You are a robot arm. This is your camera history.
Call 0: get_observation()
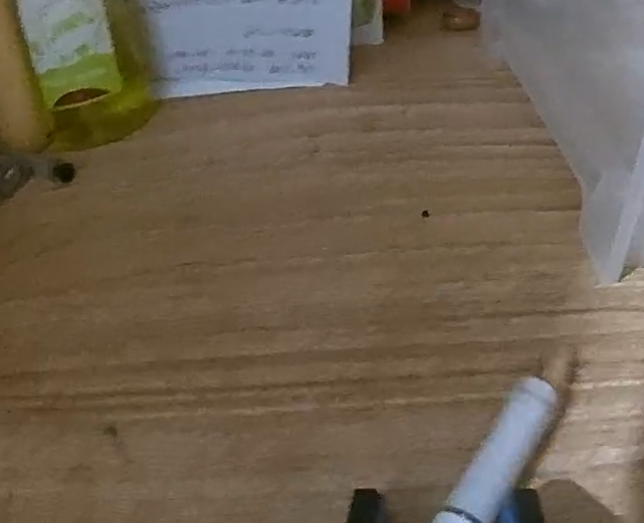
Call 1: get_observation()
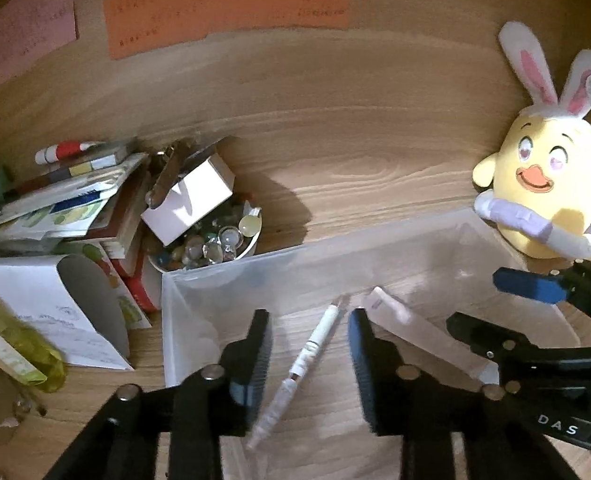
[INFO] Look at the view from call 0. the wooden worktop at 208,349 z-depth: 6.6in
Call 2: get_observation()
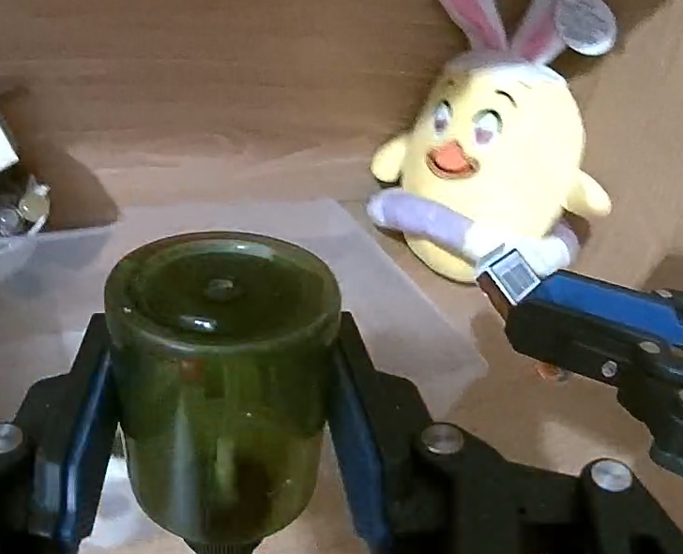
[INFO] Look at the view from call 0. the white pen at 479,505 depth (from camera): 4.5in
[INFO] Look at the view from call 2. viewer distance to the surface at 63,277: 11.8in
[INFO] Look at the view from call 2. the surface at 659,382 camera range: 5.3in
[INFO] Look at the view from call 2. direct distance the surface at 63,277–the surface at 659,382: 11.5in
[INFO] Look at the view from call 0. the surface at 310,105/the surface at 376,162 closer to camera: the surface at 376,162
